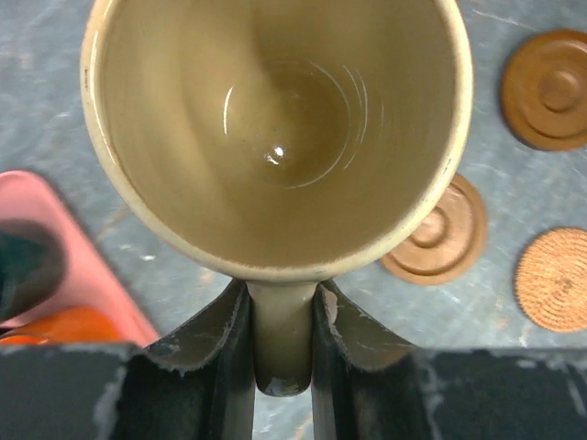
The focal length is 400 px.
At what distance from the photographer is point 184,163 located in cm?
11.4

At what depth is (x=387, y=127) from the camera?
0.383ft

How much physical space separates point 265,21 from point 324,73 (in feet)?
0.085

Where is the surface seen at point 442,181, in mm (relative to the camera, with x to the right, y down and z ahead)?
(32, -8, 87)

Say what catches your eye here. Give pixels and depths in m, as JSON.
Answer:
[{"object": "beige mug", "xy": [278, 129], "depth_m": 0.143}]

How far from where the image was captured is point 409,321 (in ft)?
1.245

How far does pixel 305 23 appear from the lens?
0.394 feet

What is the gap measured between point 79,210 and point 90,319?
0.332 feet

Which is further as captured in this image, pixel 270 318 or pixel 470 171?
pixel 470 171

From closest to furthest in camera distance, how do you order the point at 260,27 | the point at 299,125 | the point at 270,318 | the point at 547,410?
the point at 547,410 < the point at 270,318 < the point at 260,27 < the point at 299,125

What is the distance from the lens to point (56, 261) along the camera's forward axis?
13.78 inches

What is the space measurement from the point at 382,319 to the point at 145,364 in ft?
1.207

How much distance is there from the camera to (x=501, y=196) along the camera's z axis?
376mm

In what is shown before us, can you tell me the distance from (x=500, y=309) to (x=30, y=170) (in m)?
0.463

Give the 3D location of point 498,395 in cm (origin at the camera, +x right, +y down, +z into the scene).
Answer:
(1.7, 1.4, 3.2)

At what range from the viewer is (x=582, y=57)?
1.187ft

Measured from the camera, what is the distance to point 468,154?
0.374m

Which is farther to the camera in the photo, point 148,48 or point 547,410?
point 148,48
